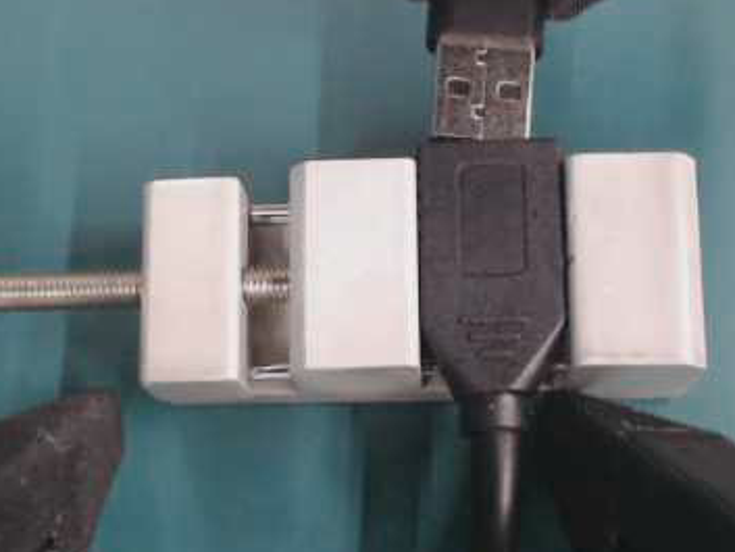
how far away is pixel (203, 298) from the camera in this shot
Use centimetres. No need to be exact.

about 15 centimetres

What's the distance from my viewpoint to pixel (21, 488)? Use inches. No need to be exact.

about 5 inches

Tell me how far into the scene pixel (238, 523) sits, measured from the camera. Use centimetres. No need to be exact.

about 17 centimetres

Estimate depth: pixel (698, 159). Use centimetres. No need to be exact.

about 17 centimetres

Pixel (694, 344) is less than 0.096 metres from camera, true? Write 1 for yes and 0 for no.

0

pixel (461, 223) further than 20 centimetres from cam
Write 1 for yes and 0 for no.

0

